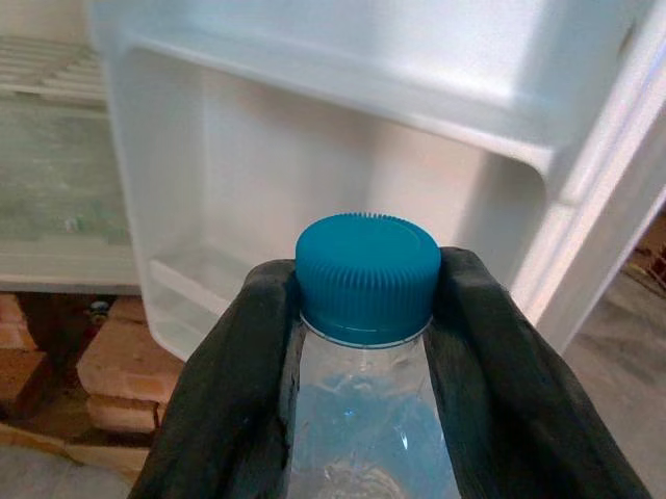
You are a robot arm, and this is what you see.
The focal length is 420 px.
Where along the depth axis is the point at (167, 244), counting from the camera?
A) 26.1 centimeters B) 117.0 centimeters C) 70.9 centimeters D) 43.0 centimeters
D) 43.0 centimeters

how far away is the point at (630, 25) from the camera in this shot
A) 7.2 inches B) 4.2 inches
A) 7.2 inches

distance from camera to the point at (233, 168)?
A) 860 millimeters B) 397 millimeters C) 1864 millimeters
B) 397 millimeters

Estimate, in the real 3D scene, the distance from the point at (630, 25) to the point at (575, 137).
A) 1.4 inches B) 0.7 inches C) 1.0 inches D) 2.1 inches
D) 2.1 inches

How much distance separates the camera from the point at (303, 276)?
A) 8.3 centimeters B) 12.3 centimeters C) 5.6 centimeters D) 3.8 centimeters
A) 8.3 centimeters

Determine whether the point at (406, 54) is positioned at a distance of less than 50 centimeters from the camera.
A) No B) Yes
B) Yes

